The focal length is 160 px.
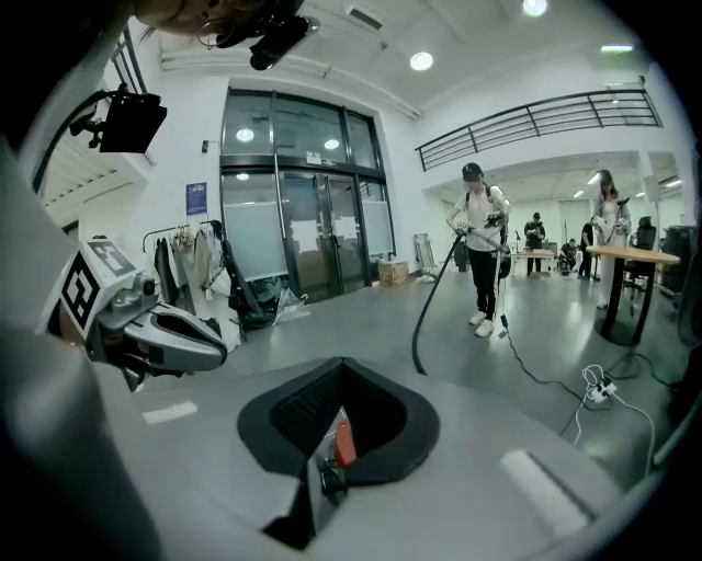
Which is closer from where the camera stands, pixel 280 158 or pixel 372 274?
pixel 280 158

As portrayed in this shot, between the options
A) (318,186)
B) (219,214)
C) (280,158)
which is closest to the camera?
(219,214)

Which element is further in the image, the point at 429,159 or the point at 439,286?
the point at 429,159

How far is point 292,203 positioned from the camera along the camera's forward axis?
2784 millimetres

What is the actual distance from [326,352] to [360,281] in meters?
2.286

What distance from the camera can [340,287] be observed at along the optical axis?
11.222 feet

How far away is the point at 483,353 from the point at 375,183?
13.454ft

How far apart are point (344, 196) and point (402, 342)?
3.044 m

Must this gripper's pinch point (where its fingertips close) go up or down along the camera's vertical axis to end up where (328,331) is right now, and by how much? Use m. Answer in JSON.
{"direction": "down", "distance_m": 0.624}

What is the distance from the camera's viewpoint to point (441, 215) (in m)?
4.891

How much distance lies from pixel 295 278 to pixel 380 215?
254.4 cm

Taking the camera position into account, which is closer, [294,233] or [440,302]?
[440,302]

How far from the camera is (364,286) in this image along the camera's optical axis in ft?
12.315

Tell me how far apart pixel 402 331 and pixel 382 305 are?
87.8 cm

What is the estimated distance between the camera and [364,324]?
2.019m

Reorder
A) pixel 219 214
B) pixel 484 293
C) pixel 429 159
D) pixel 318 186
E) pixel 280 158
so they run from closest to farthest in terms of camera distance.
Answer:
pixel 484 293
pixel 219 214
pixel 280 158
pixel 318 186
pixel 429 159

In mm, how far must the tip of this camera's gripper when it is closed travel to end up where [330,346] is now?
1682

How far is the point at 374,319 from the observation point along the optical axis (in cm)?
212.9

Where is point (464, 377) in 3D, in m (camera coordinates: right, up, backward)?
(0.812, -0.709, -0.915)

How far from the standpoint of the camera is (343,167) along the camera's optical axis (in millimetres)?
3185

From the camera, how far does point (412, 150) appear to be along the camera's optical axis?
4009mm

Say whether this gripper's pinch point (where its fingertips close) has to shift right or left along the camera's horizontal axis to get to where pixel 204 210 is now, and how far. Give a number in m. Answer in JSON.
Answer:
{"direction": "left", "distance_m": 1.992}

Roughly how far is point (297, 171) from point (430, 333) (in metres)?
3.367

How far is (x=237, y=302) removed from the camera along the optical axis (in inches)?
73.32

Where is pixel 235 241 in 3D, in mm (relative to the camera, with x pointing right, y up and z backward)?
(-1845, 570, -2365)

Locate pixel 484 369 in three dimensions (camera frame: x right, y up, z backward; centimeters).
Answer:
(99.5, -68.6, -91.8)

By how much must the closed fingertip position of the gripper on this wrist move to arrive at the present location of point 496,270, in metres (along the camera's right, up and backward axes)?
(1.363, 0.112, -1.118)
